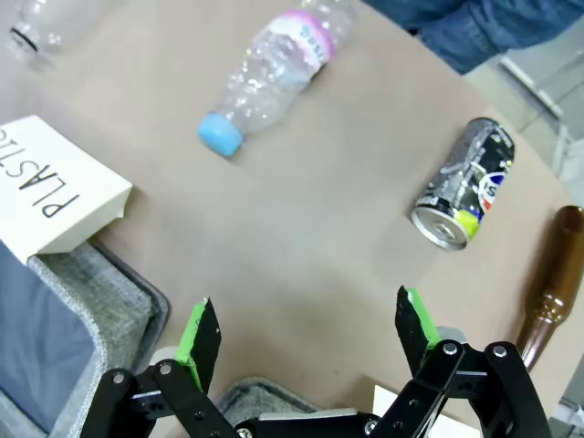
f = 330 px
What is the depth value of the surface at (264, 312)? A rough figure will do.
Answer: approx. 25 cm
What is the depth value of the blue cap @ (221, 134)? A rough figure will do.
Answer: approx. 22 cm
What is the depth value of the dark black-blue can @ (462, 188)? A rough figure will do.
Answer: approx. 23 cm
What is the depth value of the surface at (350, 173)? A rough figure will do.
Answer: approx. 27 cm
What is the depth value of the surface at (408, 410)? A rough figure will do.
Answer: approx. 7 cm
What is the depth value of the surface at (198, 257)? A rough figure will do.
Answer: approx. 25 cm
